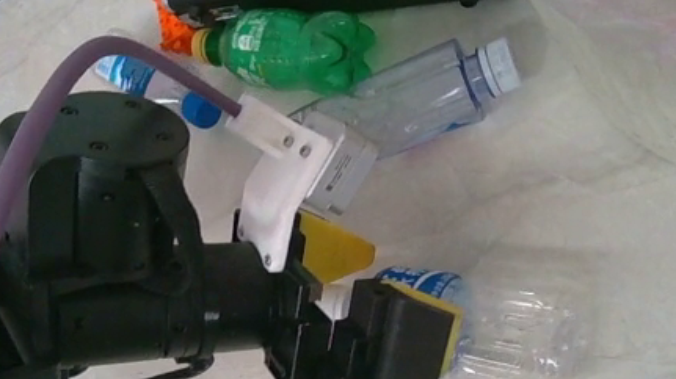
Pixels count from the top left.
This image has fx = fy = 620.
**Question:** In the camera's view, should the gripper head right or left to get from the small bottle @ (441, 91) to the green bottle @ (281, 49)?
1) left 2) right
**Answer:** 1)

**Question:** If x increases rightward in the image, is the image x of the green bottle @ (281, 49) minus the image x of the small bottle @ (441, 91) positive or negative?
1) positive 2) negative
**Answer:** 2)

